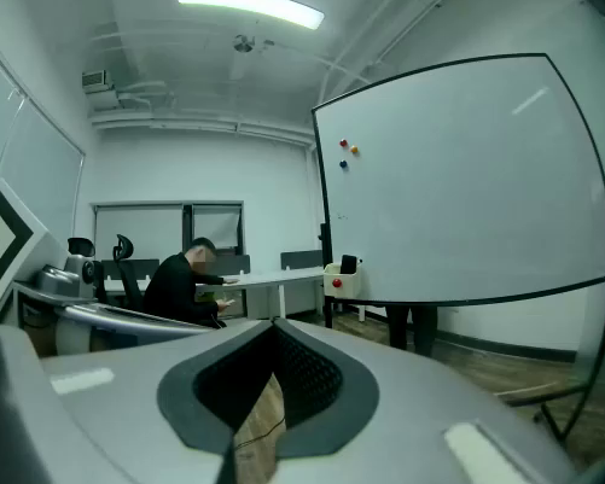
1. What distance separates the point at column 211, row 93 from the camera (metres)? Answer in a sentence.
From the viewpoint of this photo, the point at column 211, row 93 is 1.93 m away.
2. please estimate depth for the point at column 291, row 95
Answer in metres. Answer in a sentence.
Looking through the camera, the point at column 291, row 95 is about 2.36 m away.
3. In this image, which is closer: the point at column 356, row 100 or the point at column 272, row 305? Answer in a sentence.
Looking at the point at column 356, row 100 and the point at column 272, row 305, what sits nearer the lens is the point at column 356, row 100.
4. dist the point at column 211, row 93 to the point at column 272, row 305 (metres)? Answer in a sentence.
The distance from the point at column 211, row 93 to the point at column 272, row 305 is 3.12 m.
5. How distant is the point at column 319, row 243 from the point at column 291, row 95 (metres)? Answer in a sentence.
The vector from the point at column 291, row 95 to the point at column 319, row 243 has a length of 2.38 m.
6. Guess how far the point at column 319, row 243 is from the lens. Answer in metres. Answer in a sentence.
Judging by eye, the point at column 319, row 243 is 2.92 m from the camera.
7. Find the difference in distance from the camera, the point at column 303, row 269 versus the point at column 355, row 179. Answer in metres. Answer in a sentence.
In this image, the point at column 303, row 269 is behind the point at column 355, row 179 by roughly 1.82 m.
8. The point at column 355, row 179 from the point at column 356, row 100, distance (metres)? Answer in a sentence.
Going straight from the point at column 355, row 179 to the point at column 356, row 100 covers 0.36 m.
